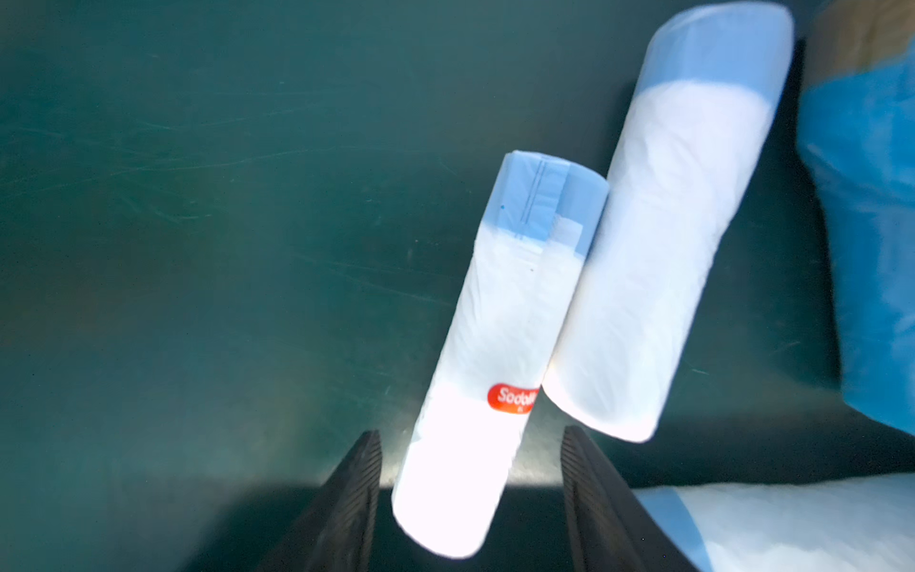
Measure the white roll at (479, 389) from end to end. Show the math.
True size ≈ 14.2 cm
Opposite edges: (424, 546), (562, 159)
Size in the image = sqrt((562 - 424)^2 + (546 - 159)^2) = 411 px
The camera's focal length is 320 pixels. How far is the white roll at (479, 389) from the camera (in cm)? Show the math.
Distance = focal length * true size / size in the image = 320 * 14.2 / 411 = 11.1 cm
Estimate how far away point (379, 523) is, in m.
0.164
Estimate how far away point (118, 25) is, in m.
0.184
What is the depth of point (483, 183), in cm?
16.0
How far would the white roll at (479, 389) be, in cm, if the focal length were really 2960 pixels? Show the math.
Distance = focal length * true size / size in the image = 2960 * 14.2 / 411 = 102.3 cm
